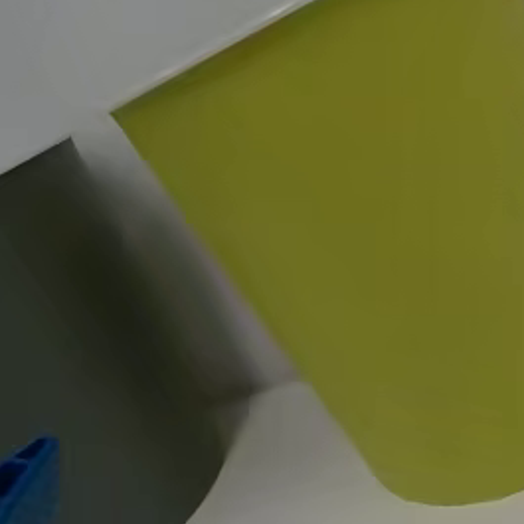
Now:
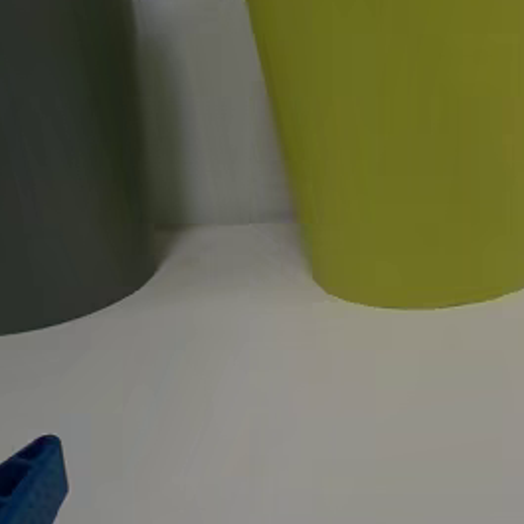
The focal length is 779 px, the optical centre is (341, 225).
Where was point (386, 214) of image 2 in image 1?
[401, 410]
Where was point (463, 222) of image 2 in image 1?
[495, 398]
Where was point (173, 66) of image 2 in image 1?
[185, 240]
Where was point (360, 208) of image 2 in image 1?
[372, 407]
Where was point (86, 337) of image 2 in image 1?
out of view
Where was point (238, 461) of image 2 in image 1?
out of view
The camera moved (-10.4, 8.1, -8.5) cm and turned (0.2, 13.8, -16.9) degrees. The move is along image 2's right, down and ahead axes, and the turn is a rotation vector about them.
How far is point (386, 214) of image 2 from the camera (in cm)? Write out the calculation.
Match in image 1: (401, 410)
Lens distortion: small
Without the rotation = (401, 410) rotated by (-0.2, -13.8, 16.9) degrees = (156, 398)
Parallax in x = 156 - 386 = -230 px
Pixels from centre = 156 - 341 = -185 px
Depth = (focal length × move right - pixels from centre × move ahead) / parallax = (779 × (-10.4) - (-185) × (-8.5)) / (-230) = (-8101.6 - 1572.5) / (-230) = -9674.1 / (-230) = 42.1 cm
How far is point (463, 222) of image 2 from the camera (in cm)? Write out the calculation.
Match in image 1: (495, 398)
Lens distortion: small
Without the rotation = (495, 398) rotated by (-0.2, -13.8, 16.9) degrees = (252, 409)
Parallax in x = 252 - 463 = -211 px
Pixels from centre = 252 - 341 = -89 px
Depth = (focal length × move right - pixels from centre × move ahead) / parallax = (779 × (-10.4) - (-89) × (-8.5)) / (-211) = (-8101.6 - 756.5) / (-211) = -8858.1 / (-211) = 42.0 cm
